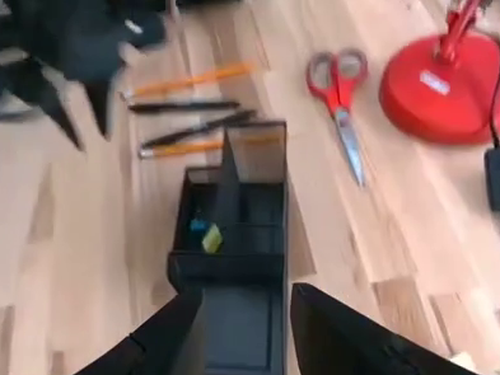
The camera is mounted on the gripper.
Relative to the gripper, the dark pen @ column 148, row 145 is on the left.
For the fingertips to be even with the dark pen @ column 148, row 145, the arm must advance 404 millimeters.
